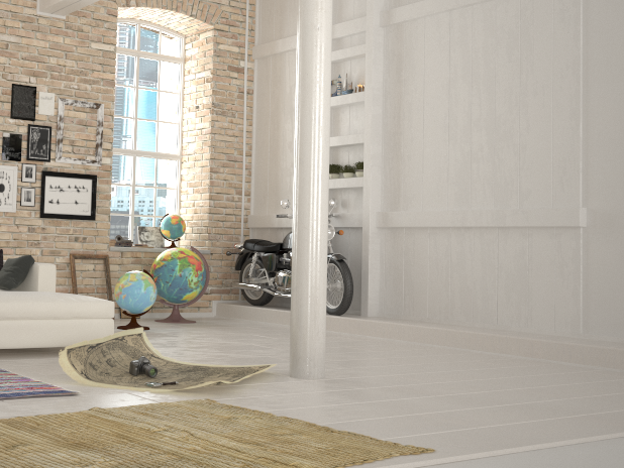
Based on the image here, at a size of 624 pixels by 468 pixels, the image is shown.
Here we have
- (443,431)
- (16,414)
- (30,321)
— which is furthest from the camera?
(30,321)

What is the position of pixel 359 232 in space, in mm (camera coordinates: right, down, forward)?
(523, -21, 10448)

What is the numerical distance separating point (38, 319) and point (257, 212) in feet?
18.3

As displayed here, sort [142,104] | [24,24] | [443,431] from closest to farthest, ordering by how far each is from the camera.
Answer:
1. [443,431]
2. [24,24]
3. [142,104]

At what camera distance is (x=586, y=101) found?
8504mm

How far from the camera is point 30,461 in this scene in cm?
334

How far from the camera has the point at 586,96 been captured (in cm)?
851

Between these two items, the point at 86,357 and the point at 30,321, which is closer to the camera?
the point at 86,357

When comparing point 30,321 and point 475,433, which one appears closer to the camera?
point 475,433

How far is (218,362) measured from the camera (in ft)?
22.2

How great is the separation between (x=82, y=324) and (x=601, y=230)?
458 centimetres

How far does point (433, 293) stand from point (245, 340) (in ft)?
7.13

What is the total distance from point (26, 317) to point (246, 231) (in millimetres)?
5614

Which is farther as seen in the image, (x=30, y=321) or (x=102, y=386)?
(x=30, y=321)

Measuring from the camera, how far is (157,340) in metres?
8.16

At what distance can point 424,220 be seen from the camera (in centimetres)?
968

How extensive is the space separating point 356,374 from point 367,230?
3786 mm

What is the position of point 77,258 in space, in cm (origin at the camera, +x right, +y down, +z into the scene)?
(-268, 29, 1010)

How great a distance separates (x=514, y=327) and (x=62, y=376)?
477 centimetres

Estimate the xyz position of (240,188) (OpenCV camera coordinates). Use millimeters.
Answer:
(-925, -597, 11754)

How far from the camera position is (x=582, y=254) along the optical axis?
8488 millimetres

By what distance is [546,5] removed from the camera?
8.79 m

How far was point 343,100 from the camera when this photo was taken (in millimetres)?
10515
